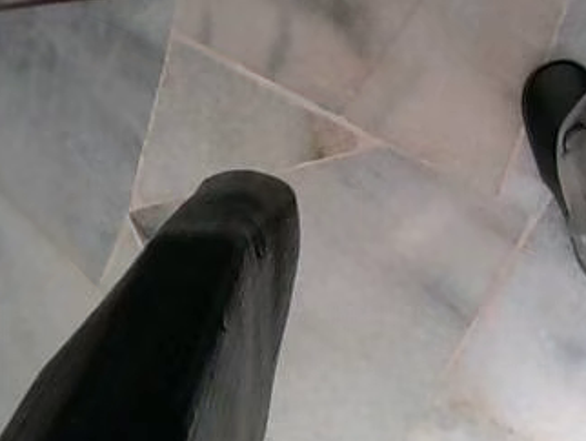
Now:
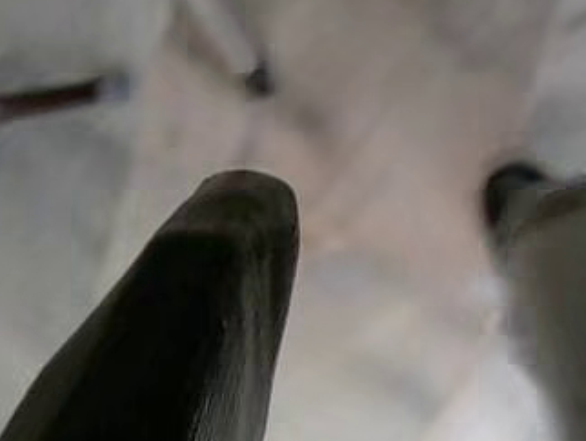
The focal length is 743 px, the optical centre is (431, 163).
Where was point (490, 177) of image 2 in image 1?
[530, 74]
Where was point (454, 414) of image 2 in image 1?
[488, 320]
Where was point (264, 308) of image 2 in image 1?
on the gripper
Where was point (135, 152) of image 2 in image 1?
[169, 47]
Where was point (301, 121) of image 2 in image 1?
[336, 14]
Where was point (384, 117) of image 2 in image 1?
[422, 10]
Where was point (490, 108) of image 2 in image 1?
[530, 0]
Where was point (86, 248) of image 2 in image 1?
[119, 148]
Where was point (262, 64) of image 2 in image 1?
out of view
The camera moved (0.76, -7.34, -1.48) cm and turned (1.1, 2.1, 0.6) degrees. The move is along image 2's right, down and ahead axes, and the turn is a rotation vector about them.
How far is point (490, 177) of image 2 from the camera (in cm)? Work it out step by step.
In image 1: (530, 74)
Lens distortion: small
Corrected for the turn = (530, 74) rotated by (-1.1, -2.1, -0.6) degrees = (501, 88)
Shift in y = 88 - 177 = -89 px
Pixels from centre = 88 - 163 = -75 px
Depth = (focal length * move down - pixels from centre * move ahead) / shift = (743 * (-7.34) - (-75) * (-1.48)) / (-89) = (-5453.62 - 111) / (-89) = -5564.62 / (-89) = 62.5 cm
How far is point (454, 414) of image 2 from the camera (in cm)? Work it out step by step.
In image 1: (488, 320)
Lens distortion: small
Corrected for the turn = (488, 320) rotated by (-1.1, -2.1, -0.6) degrees = (463, 334)
Shift in y = 334 - 414 = -80 px
Pixels from centre = 334 - 163 = 171 px
Depth = (focal length * move down - pixels from centre * move ahead) / shift = (743 * (-7.34) - 171 * (-1.48)) / (-80) = (-5453.62 - (-253.08)) / (-80) = -5200.54 / (-80) = 65.0 cm
